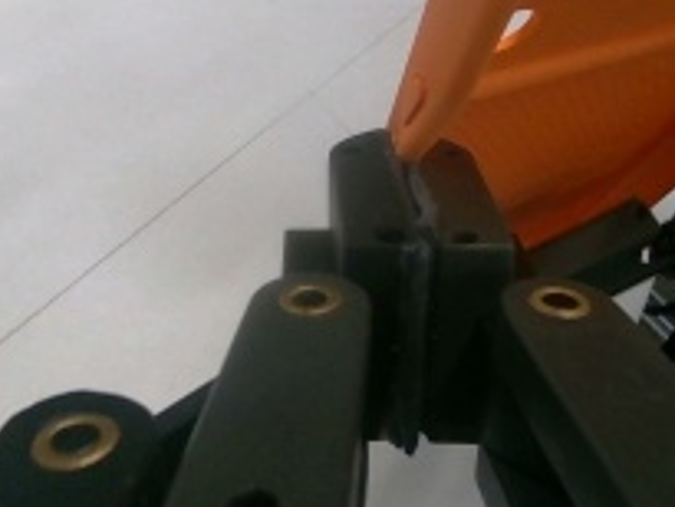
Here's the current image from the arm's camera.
- depth of pixel [143, 215]: 26.6 centimetres
- closer to camera (pixel [74, 70] vs pixel [357, 21]): pixel [74, 70]
- pixel [60, 133] distance from lens: 26.5 centimetres
